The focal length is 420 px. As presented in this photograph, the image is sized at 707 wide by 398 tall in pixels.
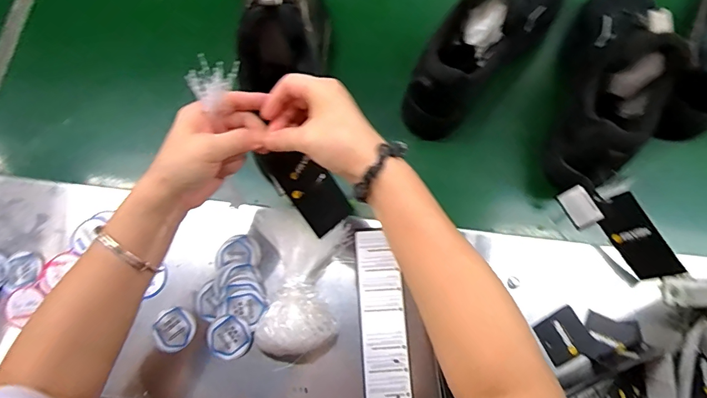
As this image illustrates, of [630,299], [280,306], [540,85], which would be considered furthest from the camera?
[540,85]

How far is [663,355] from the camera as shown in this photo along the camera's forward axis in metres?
0.42

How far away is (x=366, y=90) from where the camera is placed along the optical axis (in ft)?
1.95

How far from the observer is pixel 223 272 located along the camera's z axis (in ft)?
1.62

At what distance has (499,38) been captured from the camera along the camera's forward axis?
1.615 feet

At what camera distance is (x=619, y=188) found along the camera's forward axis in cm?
46.6

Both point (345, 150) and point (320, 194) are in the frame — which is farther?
point (320, 194)

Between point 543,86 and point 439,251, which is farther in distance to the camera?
point 543,86

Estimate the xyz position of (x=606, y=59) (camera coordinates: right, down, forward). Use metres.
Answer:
(0.280, -0.155, 0.470)

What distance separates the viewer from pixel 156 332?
0.48 meters

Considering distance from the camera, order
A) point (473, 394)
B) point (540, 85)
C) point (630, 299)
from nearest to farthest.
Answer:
point (473, 394), point (630, 299), point (540, 85)

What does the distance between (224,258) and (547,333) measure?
0.38 meters

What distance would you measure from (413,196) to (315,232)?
0.17 m

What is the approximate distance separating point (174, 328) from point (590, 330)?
46.9cm

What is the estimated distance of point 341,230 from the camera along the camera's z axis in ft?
1.65

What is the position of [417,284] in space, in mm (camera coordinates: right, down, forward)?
(51, 68, 338)

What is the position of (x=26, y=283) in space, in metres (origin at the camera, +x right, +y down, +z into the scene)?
(-0.387, 0.100, 0.501)

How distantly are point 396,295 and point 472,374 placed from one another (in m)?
0.18

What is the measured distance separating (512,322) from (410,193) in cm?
12.3

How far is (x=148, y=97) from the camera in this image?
0.63 meters

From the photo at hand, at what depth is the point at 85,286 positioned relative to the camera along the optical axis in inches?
14.24

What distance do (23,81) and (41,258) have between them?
27.5 cm

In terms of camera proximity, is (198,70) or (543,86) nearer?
(198,70)
